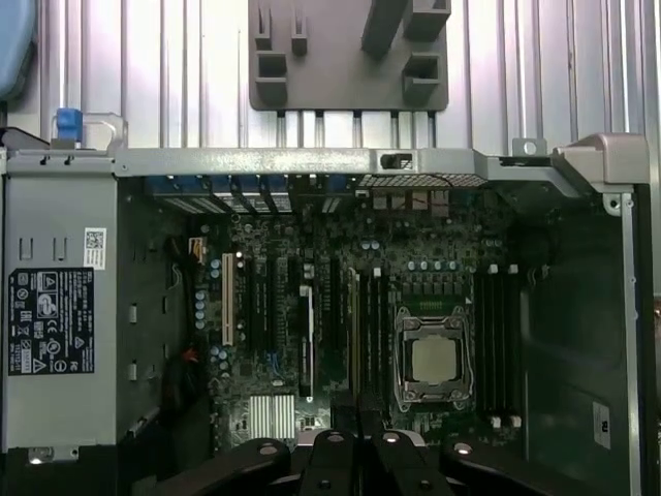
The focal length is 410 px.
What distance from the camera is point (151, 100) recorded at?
1.366ft

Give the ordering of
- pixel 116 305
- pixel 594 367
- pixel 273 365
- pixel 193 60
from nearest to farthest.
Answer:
pixel 116 305, pixel 594 367, pixel 273 365, pixel 193 60

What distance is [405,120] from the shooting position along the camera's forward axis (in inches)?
16.97

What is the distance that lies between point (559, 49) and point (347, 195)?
333mm

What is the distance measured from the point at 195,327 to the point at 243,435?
114 millimetres

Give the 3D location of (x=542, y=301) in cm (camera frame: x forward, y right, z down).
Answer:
(37.8, 19.9, 4.4)

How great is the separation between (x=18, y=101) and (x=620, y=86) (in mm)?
638

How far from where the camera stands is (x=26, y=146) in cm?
25.8

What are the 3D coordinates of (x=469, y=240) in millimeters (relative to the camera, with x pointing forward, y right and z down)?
(412, 142, -14)

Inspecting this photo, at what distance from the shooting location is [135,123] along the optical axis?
1.359 feet

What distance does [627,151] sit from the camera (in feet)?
0.875

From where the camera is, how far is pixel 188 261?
0.346 meters

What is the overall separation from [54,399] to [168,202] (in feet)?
0.502

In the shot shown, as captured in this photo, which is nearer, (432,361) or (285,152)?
(285,152)

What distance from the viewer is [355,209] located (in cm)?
40.6

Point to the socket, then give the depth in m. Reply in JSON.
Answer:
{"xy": [434, 357], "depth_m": 0.397}

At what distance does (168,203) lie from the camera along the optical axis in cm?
32.2

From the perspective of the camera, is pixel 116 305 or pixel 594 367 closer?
pixel 116 305
